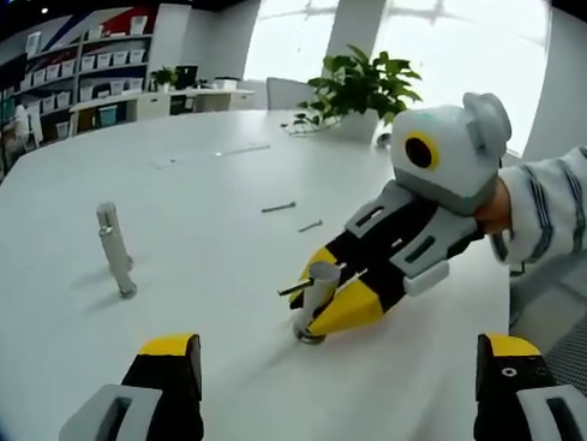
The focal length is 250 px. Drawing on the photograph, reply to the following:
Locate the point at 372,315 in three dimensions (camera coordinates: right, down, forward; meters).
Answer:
(0.049, 0.060, 0.147)

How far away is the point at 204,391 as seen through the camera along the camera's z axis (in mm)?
131

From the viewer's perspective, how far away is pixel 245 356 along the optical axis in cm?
16.1

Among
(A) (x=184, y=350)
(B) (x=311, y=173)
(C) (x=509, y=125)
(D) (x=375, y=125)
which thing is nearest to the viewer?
(A) (x=184, y=350)

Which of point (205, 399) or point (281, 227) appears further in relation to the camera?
point (281, 227)

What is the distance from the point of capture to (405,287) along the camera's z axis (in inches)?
5.71

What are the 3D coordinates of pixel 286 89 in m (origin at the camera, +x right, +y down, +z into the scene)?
(-0.067, -0.787, 1.400)

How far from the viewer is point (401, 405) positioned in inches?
5.12

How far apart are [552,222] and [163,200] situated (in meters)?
0.457

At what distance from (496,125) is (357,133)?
82.2 centimetres

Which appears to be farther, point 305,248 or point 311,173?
point 311,173

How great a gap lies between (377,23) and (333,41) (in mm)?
627

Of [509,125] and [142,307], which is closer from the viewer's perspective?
[509,125]

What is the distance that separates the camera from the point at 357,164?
60.5 centimetres

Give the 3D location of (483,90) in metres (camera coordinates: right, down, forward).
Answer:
(1.728, -1.275, 1.686)

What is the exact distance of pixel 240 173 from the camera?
44.4 cm

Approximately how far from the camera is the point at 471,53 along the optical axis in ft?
5.311

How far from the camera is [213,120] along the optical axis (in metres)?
0.871

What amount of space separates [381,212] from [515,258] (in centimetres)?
13.9

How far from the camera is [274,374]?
0.495 feet

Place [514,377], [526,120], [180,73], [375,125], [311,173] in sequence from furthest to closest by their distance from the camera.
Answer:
[180,73]
[526,120]
[375,125]
[311,173]
[514,377]

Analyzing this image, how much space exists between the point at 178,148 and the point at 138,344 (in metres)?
0.493

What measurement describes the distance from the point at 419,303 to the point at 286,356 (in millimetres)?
143
